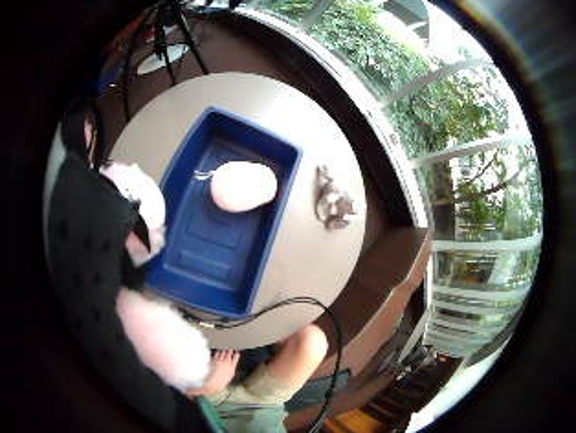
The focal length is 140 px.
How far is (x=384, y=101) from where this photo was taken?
0.833 m

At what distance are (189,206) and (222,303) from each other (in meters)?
0.235

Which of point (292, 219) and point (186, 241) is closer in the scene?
point (186, 241)

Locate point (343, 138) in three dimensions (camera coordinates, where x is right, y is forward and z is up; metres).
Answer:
(0.225, 0.481, 0.314)

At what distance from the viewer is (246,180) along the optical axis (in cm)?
24.7

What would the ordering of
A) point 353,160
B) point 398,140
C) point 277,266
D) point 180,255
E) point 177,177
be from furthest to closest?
1. point 398,140
2. point 353,160
3. point 277,266
4. point 180,255
5. point 177,177

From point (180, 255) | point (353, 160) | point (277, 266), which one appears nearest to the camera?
point (180, 255)

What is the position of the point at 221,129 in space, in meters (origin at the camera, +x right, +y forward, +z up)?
(-0.167, 0.280, 0.210)

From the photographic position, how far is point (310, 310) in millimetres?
406

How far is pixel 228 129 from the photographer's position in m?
0.277

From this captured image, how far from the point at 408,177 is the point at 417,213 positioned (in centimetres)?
37.6

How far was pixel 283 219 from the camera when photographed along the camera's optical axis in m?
0.384

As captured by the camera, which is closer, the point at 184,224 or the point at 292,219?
the point at 184,224

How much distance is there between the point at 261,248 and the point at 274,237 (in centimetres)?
4.0

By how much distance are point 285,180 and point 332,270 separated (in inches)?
13.21

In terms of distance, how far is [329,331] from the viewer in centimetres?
66.9

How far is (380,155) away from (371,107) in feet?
1.536

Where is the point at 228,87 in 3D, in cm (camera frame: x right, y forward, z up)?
(-20.7, 32.0, 42.7)

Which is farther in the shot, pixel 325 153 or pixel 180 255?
pixel 325 153

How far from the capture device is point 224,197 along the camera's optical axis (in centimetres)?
24.1

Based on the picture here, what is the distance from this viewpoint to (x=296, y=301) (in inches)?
14.89

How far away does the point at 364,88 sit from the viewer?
0.880m

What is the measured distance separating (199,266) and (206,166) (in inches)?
9.87
